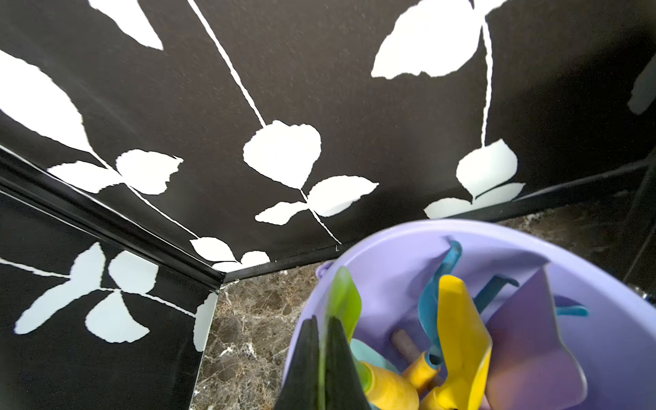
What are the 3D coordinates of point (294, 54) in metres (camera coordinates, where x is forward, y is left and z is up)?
(0.207, 0.025, 0.121)

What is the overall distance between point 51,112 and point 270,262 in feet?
1.185

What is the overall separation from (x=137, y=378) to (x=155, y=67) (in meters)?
0.416

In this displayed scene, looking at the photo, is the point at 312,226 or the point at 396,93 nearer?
the point at 396,93

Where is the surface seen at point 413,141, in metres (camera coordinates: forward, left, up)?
(0.277, -0.111, 0.065)

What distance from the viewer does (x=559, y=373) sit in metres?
0.101

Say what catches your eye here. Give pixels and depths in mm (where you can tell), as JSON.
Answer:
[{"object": "purple spade", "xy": [525, 340], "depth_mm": 123}, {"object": "green spade", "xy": [344, 301]}, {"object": "yellow scoop", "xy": [457, 329], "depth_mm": 160}]

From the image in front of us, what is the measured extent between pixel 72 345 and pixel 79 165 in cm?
22.0

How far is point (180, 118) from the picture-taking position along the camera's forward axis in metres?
0.248

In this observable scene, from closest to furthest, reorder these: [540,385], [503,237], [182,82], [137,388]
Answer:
1. [540,385]
2. [503,237]
3. [182,82]
4. [137,388]

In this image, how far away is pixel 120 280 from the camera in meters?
0.365

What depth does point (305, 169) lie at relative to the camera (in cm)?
30.4

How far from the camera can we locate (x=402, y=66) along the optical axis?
0.710 feet

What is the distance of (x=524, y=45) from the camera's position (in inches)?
8.08

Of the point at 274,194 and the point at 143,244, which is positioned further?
the point at 143,244

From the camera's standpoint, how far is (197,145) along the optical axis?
0.274 m

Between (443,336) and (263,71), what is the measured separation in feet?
0.844

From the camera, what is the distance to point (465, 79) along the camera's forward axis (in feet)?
0.741
